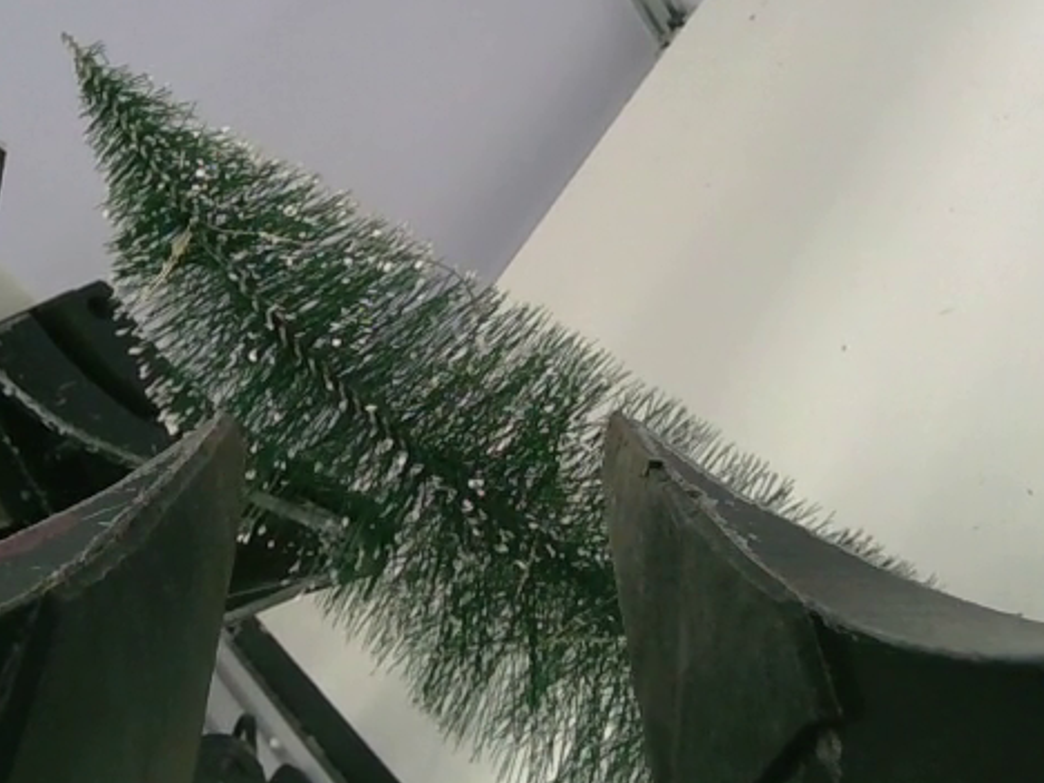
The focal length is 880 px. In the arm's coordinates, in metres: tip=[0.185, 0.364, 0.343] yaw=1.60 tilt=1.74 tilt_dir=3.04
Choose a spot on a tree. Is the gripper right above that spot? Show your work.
Tree: pixel (420, 407)
Going straight down, the gripper lands: below the picture
Offset right in the picture: about -0.018 m
Offset up in the picture: about 0.037 m
Picture right, in the arm's axes = (cos(yaw), sin(yaw)) = (cos(1.60), sin(1.60)) = (-0.029, 1.000)
Picture up, in the arm's axes = (-sin(yaw), cos(yaw)) = (-1.000, -0.029)
Move = offset right * picture right + offset up * picture up = -0.018 * (-0.029, 1.000) + 0.037 * (-1.000, -0.029) = (-0.036, -0.019) m
New position = tip + move = (0.185, 0.364) + (-0.036, -0.019) = (0.149, 0.345) m
Length of the move = sqrt((-0.036)^2 + (-0.019)^2) = 0.041 m
Lined up (within 0.02 m)? 0.041 >= 0.02, so no
